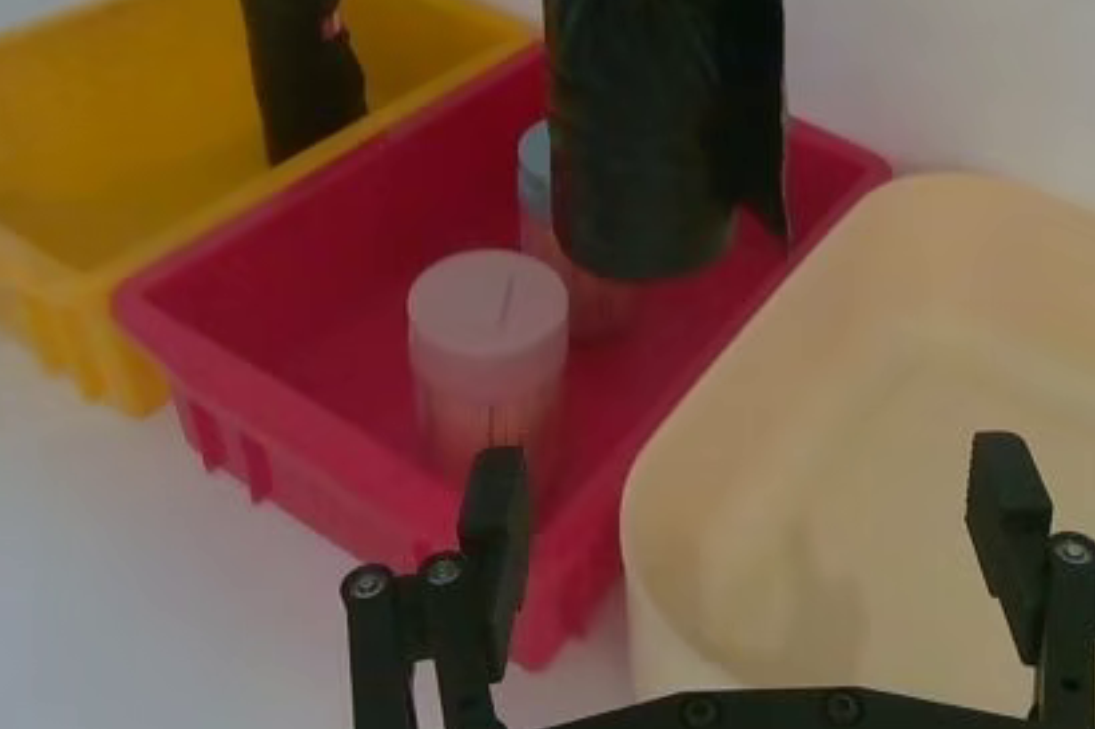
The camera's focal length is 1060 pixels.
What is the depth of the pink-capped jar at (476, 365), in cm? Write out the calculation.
Physical size ≈ 4.6 cm
Endpoints: (412, 365), (564, 365)
Size in pixels = 564 - 412 = 152 px
Distance from the camera = focal length × physical size / size in pixels = 1060 × 4.6 / 152 = 32.1 cm
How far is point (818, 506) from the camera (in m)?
0.38
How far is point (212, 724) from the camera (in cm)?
29.9
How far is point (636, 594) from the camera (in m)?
0.26
